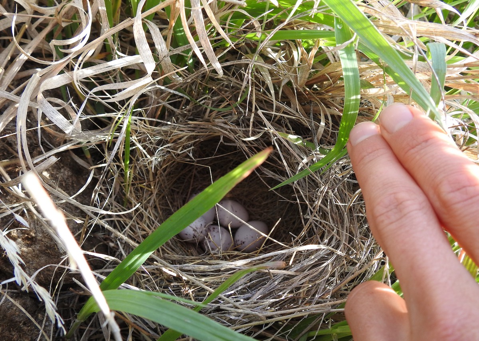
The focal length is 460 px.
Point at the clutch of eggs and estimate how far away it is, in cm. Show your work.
Location: (221, 233)
Endpoints: (180, 231), (268, 230)
Size in the image = √((268 − 180)² + (231 − 230)²) = 88 px
Physical size ≈ 4.2 cm
Depth = focal length × physical size / size in the image = 460 × 4.2 / 88 = 22.0 cm
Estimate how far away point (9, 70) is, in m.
0.165
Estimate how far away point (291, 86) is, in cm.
17.9
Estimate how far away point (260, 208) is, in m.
0.241
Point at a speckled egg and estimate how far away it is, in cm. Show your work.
Location: (250, 236)
Endpoints: (236, 249), (265, 223)
Size in the image = √((265 − 236)² + (249 − 223)²) = 39 px
Physical size ≈ 1.8 cm
Depth = focal length × physical size / size in the image = 460 × 1.8 / 39 = 21.2 cm
